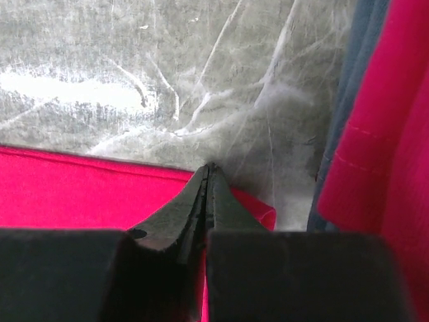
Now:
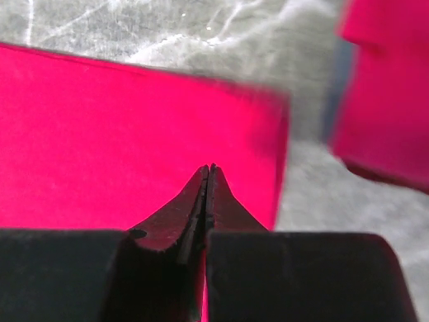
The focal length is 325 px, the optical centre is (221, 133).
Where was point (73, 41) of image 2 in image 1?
[25, 134]
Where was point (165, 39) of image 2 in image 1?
[127, 130]
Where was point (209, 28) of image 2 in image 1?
[175, 119]
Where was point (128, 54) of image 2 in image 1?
[87, 146]
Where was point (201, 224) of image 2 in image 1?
on the gripper
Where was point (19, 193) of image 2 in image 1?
out of view
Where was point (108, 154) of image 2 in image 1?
hidden
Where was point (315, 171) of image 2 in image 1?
hidden
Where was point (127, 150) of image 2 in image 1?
hidden
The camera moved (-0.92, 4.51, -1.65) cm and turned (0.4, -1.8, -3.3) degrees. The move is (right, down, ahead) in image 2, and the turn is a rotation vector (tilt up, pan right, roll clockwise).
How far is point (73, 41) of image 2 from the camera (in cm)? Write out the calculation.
In image 1: (25, 134)
Lens distortion: small
Corrected for the turn = (25, 134) rotated by (-0.4, 1.8, 3.3) degrees = (39, 125)
Disparity in y = 125 - 41 = 84 px
Pixels from centre = 125 - 133 = -8 px
Depth = (focal length * move down - pixels from centre * move ahead) / disparity = (325 * 4.51 - (-8) * (-1.65)) / 84 = (1465.75 - 13.2) / 84 = 1452.55 / 84 = 17.3 cm
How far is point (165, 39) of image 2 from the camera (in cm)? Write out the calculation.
In image 1: (127, 130)
Lens distortion: small
Corrected for the turn = (127, 130) rotated by (-0.4, 1.8, 3.3) degrees = (138, 127)
Disparity in y = 127 - 39 = 88 px
Pixels from centre = 127 - 133 = -6 px
Depth = (focal length * move down - pixels from centre * move ahead) / disparity = (325 * 4.51 - (-6) * (-1.65)) / 88 = (1465.75 - 9.9) / 88 = 1455.85 / 88 = 16.5 cm
